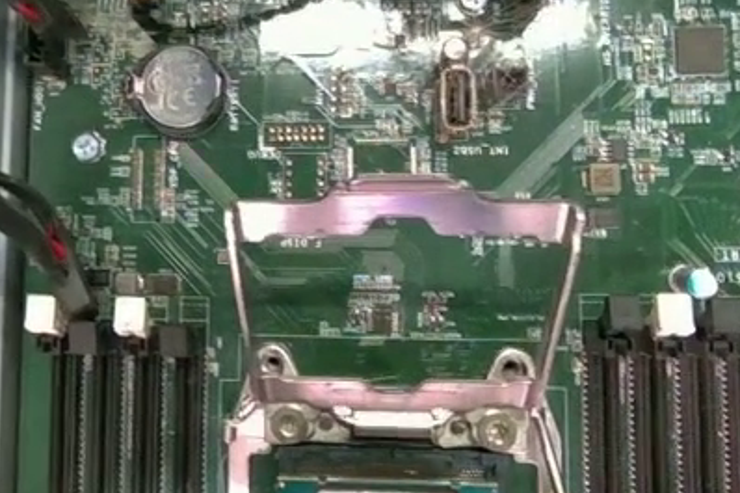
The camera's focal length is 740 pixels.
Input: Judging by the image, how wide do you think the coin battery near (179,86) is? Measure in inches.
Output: 0.9 inches
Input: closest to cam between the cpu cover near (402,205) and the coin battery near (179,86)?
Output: the cpu cover
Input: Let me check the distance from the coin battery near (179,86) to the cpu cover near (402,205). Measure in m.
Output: 0.074 meters
